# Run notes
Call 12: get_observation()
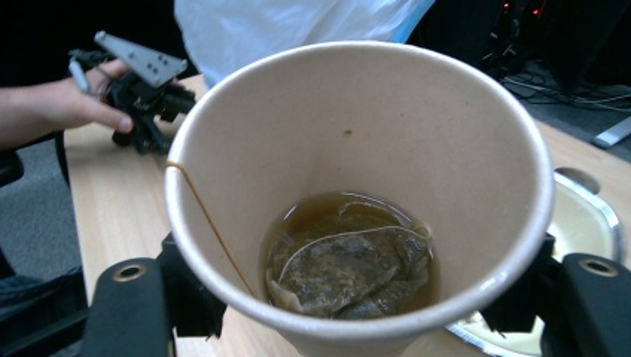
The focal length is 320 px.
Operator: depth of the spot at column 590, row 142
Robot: Close to 1.44 m.
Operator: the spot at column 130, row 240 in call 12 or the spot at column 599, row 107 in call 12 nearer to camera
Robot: The spot at column 130, row 240 in call 12 is nearer the lens.
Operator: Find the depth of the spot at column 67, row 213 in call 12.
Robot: 1.24 m, roughly.
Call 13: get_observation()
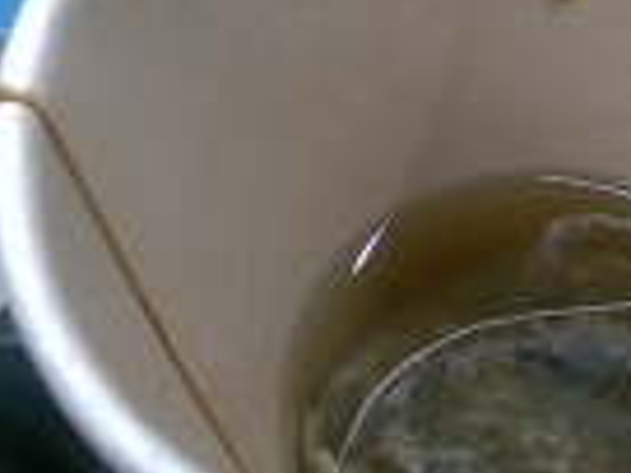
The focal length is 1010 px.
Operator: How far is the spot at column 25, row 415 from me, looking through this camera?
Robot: About 0.07 m from the camera.
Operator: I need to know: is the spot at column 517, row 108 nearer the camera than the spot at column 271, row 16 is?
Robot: no
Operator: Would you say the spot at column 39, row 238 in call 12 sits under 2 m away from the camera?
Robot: yes
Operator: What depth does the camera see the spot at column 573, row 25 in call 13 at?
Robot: Maybe 0.11 m.
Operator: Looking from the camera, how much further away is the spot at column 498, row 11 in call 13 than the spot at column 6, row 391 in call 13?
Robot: About 0.03 m.
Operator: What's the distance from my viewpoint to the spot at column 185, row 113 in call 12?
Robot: Looks like 0.44 m.
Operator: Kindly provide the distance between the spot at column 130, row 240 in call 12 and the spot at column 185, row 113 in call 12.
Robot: It's about 0.19 m.
